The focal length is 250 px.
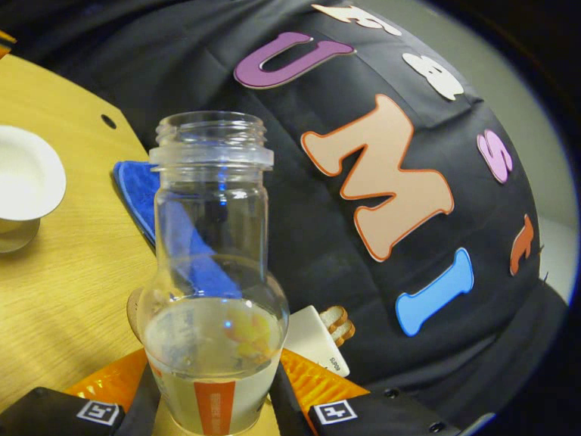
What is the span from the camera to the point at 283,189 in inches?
21.25

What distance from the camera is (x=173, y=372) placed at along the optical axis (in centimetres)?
6.2

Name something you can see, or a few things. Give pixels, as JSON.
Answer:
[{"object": "clear glass water bottle", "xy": [211, 295]}, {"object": "open white teacup", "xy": [7, 173]}]

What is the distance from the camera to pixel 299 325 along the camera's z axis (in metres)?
0.387

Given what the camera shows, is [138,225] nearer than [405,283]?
Yes

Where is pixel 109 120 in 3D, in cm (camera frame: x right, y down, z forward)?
(-43.8, -31.3, 45.0)

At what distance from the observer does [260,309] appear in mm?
78

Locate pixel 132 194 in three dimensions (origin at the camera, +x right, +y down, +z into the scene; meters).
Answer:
(-0.246, -0.048, 0.323)

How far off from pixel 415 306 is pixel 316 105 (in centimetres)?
61.1

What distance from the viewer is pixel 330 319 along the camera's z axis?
40.3 centimetres

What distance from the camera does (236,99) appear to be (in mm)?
534

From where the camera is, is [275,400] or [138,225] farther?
[138,225]

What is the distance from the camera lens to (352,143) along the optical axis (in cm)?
54.3

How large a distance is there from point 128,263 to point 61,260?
0.101 m

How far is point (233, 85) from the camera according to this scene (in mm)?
536

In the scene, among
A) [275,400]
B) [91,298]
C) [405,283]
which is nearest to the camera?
[275,400]

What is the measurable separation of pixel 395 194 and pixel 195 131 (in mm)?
554

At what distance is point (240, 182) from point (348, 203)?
1.610ft
